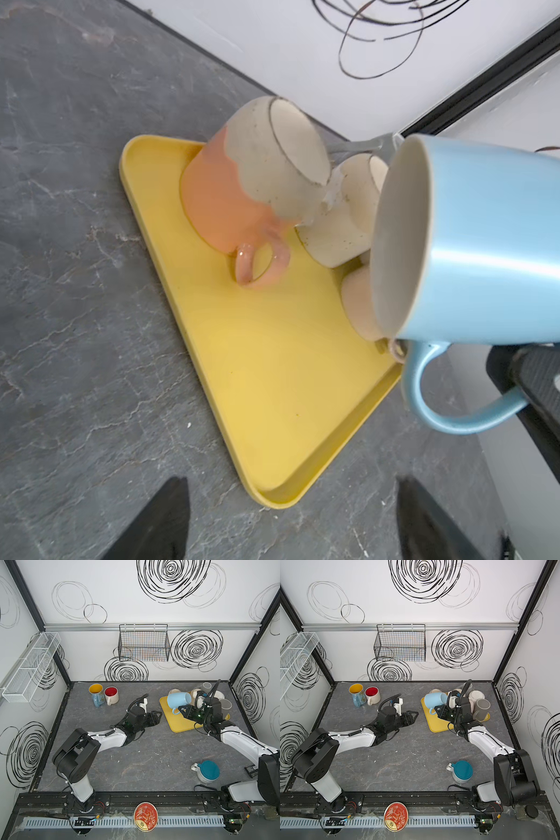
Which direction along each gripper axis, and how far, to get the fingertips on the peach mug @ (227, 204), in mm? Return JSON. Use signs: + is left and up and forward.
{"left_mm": 45, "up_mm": 19, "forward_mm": 200}
